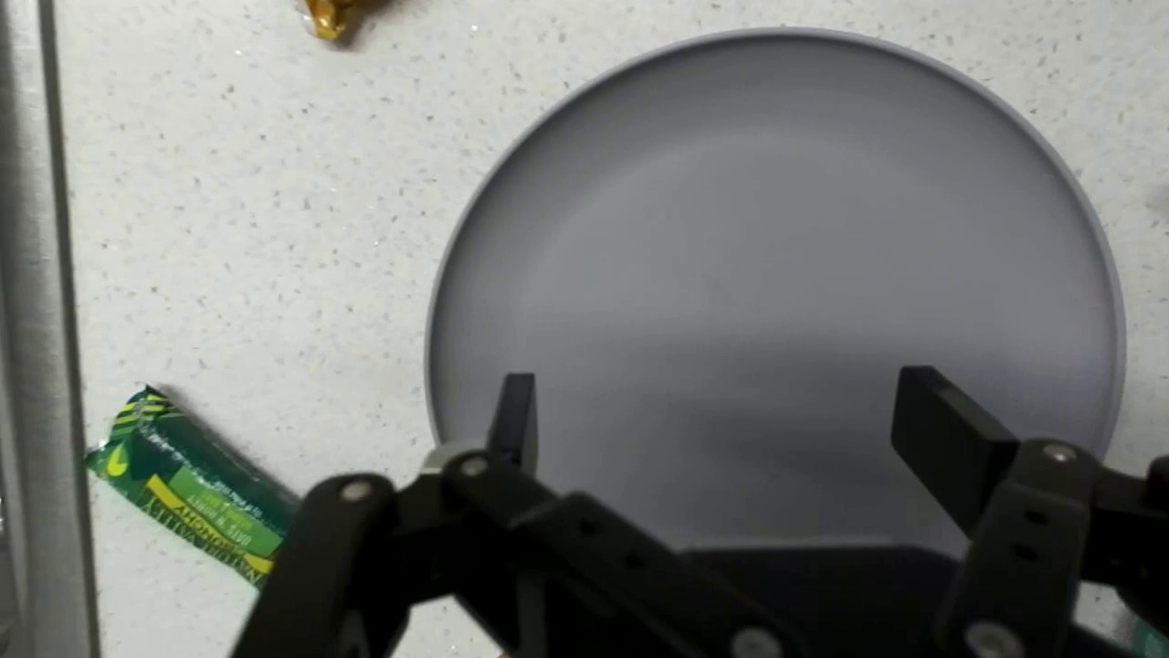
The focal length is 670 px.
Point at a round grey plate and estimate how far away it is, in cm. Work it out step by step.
Location: (781, 220)
Endpoints: (439, 282), (1119, 294)
Size in the image = √((1119 − 439)² + (294 − 282)²) = 680 px
Physical size ≈ 25.6 cm
Depth = focal length × physical size / size in the image = 670 × 25.6 / 680 = 25.2 cm
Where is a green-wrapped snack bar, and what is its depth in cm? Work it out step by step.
Location: (176, 473)
Endpoints: (168, 527), (227, 449)
Size in the image = √((227 − 168)² + (527 − 449)²) = 98 px
Physical size ≈ 4.1 cm
Depth = focal length × physical size / size in the image = 670 × 4.1 / 98 = 28.0 cm
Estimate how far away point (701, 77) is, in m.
0.24
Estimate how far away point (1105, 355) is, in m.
0.25
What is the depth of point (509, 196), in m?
0.26
